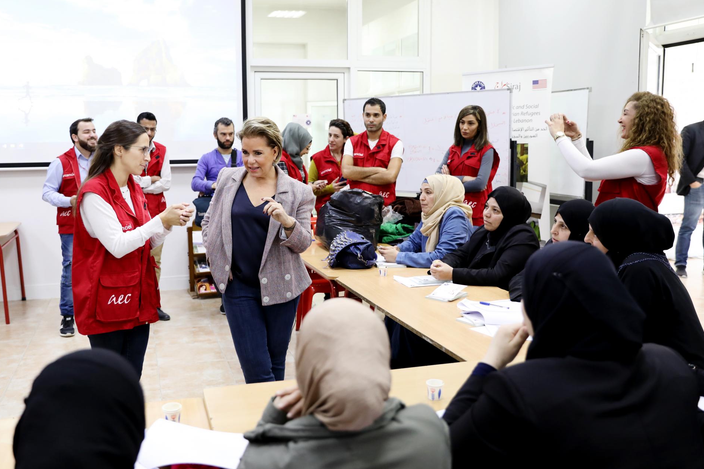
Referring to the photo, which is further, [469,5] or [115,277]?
[469,5]

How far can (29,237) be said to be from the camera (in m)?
5.93

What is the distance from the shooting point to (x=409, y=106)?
20.6 ft

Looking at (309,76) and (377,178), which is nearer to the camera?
(377,178)

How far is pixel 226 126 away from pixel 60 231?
1646 millimetres

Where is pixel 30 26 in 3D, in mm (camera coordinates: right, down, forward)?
(-3040, -1965, 5718)

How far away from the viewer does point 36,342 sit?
15.0 ft

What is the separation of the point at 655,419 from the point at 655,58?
5563 millimetres

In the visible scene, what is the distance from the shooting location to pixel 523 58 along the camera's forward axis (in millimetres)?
7093

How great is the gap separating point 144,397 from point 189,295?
5051mm

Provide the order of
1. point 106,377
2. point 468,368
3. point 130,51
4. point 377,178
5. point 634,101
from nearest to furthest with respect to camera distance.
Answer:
1. point 106,377
2. point 468,368
3. point 634,101
4. point 377,178
5. point 130,51

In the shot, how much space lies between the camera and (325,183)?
5.02 m

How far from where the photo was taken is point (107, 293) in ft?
7.74

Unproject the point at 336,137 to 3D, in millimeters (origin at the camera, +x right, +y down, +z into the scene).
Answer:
(-132, -843, 5294)

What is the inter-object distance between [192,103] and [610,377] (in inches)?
227

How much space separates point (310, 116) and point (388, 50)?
1224 millimetres

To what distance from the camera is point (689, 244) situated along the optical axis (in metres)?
6.18

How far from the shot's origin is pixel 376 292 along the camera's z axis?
3.16 m

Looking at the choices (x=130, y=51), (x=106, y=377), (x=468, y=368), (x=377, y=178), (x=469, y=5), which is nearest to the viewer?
(x=106, y=377)

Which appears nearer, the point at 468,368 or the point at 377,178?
the point at 468,368

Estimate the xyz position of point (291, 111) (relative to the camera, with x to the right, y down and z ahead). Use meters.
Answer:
(-0.68, -1.40, 6.87)

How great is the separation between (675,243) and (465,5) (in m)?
3.65

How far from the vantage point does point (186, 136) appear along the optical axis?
6.25m
